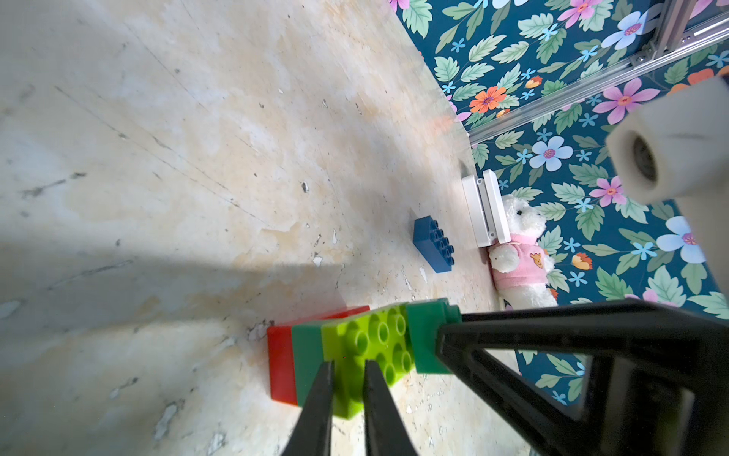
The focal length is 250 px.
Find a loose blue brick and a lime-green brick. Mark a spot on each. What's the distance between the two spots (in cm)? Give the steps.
Loose blue brick: pixel (432, 244), depth ≈ 25.5 cm
Lime-green brick: pixel (378, 339), depth ≈ 9.7 cm
Offset in the image plane ≈ 7.5 cm
Depth offset = 25.5 - 9.7 = 15.8 cm
Distance = √(offset in the image plane² + depth offset²) = √(7.5² + 15.8²) = 17.5 cm
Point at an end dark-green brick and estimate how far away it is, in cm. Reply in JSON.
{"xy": [423, 339], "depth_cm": 11.7}
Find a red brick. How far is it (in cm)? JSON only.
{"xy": [282, 363], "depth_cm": 10.8}
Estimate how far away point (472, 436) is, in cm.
27.5
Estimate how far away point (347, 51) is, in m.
0.235
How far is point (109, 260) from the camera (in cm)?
8.3
